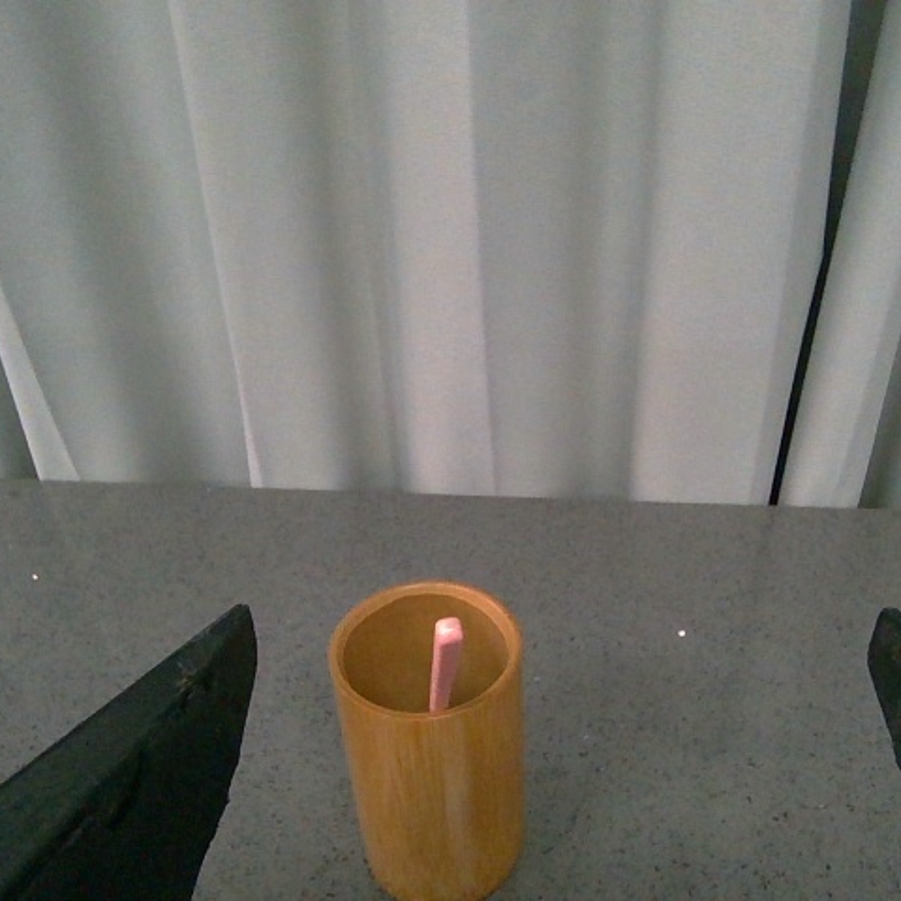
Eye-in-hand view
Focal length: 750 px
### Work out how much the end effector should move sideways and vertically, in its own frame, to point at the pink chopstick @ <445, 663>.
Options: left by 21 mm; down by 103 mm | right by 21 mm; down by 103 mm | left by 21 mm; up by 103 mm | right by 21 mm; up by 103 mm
left by 21 mm; down by 103 mm

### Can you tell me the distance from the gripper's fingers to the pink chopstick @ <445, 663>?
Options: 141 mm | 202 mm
141 mm

